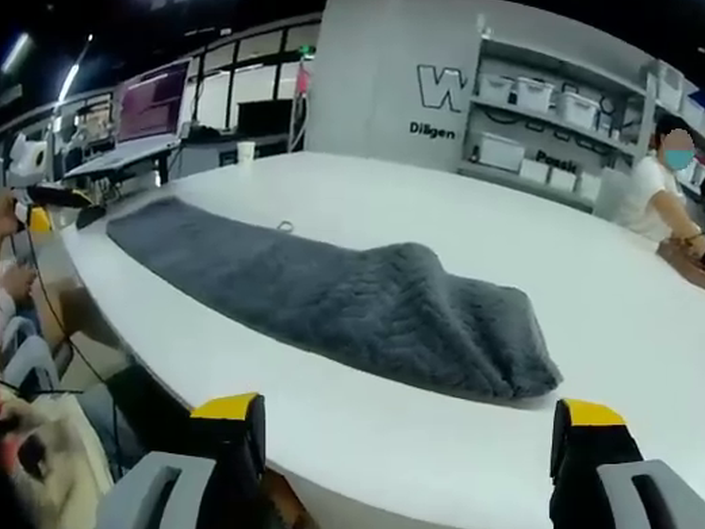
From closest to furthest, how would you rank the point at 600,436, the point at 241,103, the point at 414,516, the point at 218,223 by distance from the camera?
the point at 600,436 → the point at 414,516 → the point at 218,223 → the point at 241,103

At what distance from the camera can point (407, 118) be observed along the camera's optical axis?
101.58 inches

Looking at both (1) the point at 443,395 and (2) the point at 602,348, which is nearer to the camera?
(1) the point at 443,395

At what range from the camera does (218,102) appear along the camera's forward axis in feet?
12.899

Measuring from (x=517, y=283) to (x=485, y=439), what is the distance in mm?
249

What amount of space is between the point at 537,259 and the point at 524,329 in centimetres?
25.3

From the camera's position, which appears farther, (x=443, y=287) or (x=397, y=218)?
(x=397, y=218)

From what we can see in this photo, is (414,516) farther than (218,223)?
No

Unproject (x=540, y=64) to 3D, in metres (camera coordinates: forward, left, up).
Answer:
(1.644, -1.552, 1.816)

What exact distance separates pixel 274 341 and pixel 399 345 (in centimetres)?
10.5

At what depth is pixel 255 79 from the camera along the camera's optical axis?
353.5cm

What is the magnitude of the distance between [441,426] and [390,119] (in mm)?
2955

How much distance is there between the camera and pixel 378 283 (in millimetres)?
298

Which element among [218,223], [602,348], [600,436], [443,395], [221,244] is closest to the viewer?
[600,436]

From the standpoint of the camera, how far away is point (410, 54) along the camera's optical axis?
2262 millimetres

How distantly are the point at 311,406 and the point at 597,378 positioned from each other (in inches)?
10.20

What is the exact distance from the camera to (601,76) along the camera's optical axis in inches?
48.30

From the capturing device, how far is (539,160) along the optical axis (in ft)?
7.228

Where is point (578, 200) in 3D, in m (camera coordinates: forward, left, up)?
(1.848, -1.909, 0.574)

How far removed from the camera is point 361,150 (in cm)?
286.2

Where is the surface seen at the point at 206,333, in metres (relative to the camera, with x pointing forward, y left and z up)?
(0.231, 0.135, -0.060)

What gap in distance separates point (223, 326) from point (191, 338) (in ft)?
0.112

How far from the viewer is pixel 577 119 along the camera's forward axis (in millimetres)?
1458
